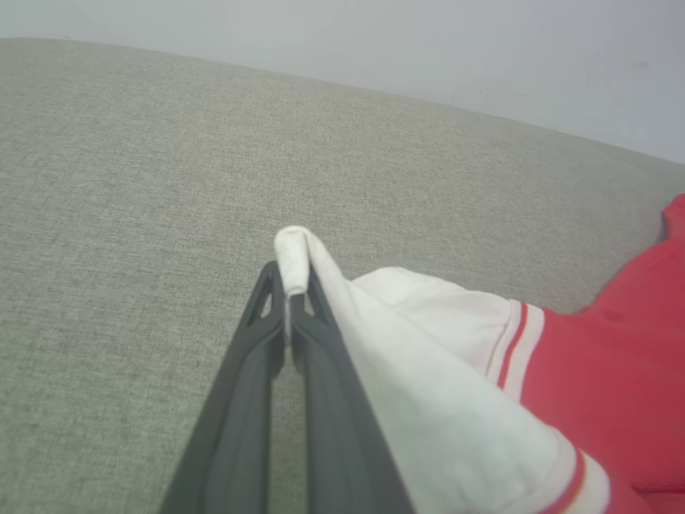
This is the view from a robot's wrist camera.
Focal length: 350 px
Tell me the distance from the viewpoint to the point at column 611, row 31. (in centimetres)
about 54.2 cm

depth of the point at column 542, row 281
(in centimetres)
about 21.8 cm

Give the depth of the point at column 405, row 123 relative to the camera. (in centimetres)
about 32.7 cm

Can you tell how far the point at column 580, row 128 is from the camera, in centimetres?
about 65.9 cm

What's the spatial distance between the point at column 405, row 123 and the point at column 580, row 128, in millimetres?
about 508 mm

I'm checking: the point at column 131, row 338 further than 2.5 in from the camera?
yes

